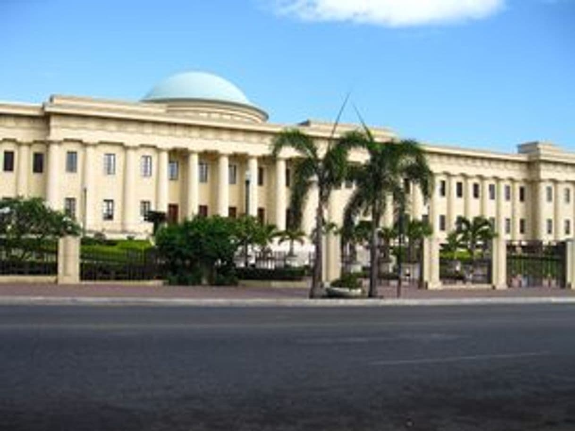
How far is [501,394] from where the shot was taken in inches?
351

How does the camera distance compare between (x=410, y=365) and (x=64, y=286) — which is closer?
(x=410, y=365)

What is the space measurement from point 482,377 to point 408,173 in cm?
2101

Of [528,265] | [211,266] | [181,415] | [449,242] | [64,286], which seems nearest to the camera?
[181,415]

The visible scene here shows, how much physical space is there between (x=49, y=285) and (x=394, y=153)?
13.2m

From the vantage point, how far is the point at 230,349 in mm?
11875

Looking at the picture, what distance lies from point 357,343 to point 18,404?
22.0ft

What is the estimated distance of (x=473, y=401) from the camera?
8461mm

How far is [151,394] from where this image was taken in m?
8.19

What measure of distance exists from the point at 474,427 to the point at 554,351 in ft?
20.6

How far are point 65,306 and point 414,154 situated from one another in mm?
14537

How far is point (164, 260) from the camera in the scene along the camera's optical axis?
33969mm

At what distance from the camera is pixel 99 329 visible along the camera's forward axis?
14227mm

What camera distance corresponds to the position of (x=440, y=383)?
9531mm

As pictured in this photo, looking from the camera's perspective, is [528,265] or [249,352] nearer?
[249,352]

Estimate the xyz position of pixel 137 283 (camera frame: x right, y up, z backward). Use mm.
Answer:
(-5879, -2648, -32375)

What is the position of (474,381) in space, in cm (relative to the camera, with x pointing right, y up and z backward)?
(221, -196, -973)

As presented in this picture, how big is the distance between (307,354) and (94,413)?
4.80 meters

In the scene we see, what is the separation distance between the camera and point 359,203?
102ft

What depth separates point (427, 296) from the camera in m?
31.9

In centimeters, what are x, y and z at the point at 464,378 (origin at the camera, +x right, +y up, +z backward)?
(214, -197, -997)

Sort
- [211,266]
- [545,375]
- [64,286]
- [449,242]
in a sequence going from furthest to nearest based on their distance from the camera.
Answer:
[449,242], [211,266], [64,286], [545,375]
